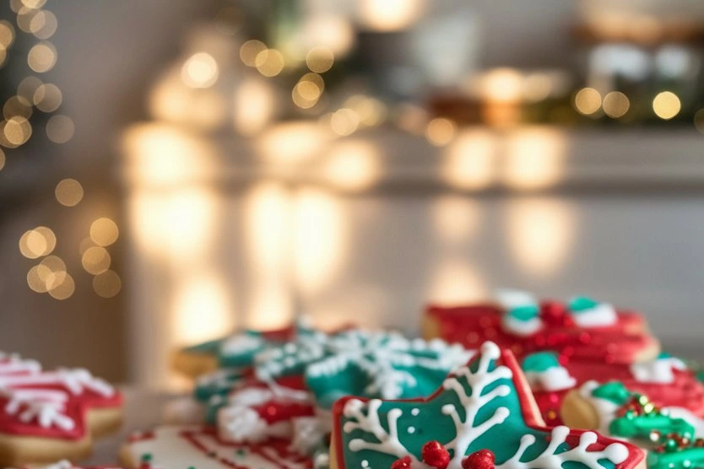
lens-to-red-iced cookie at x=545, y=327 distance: 573 mm.
